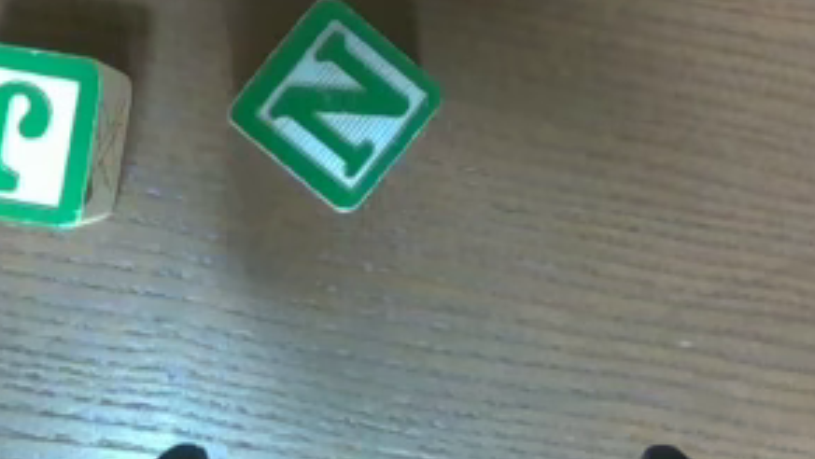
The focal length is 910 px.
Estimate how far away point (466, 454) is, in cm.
19.9
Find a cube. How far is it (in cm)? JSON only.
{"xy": [23, 110], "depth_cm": 15.7}
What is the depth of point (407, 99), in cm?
16.6
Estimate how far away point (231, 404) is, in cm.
19.2
